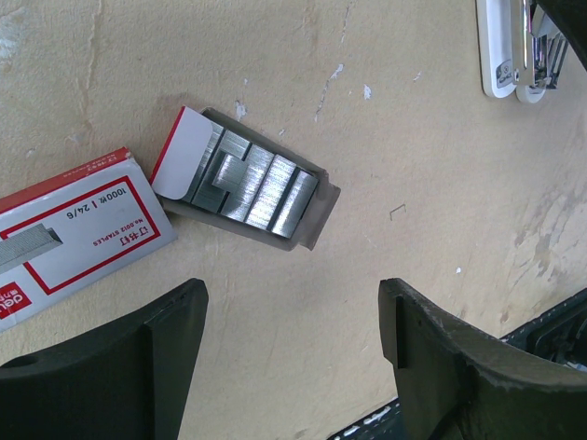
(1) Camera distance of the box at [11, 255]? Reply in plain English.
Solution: Roughly 13.0 cm.
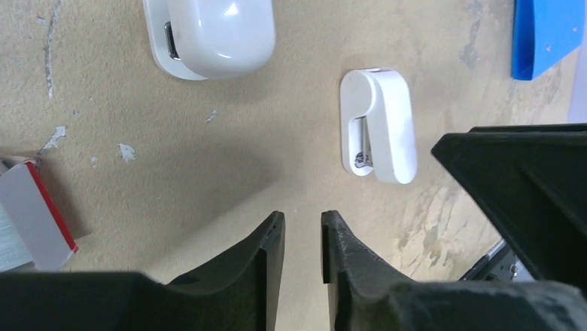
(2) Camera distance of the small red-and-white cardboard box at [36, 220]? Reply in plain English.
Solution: Roughly 9.9 cm.
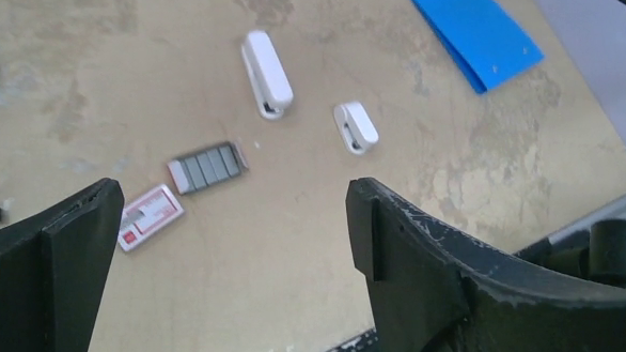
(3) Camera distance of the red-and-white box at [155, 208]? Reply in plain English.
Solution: Roughly 45.9 cm.
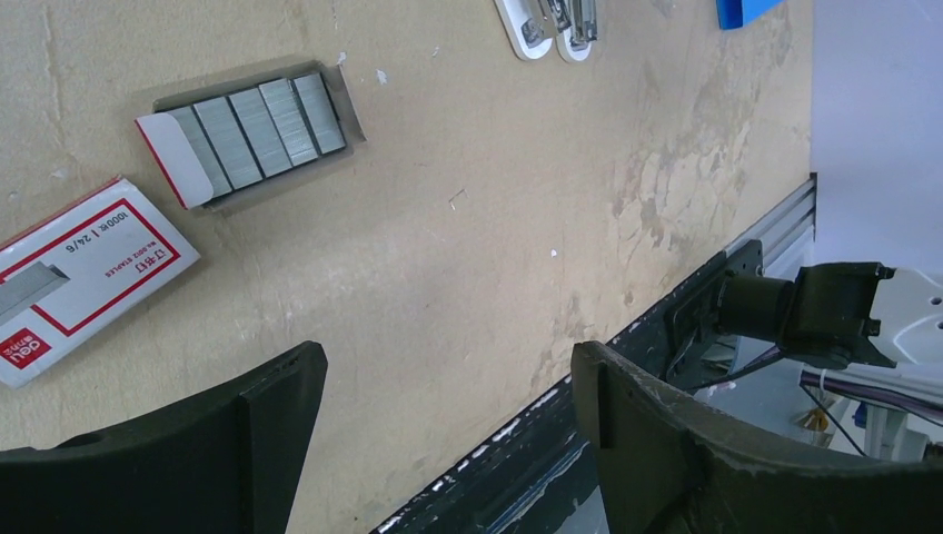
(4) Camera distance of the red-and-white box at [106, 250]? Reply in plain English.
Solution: Roughly 16.3 cm.
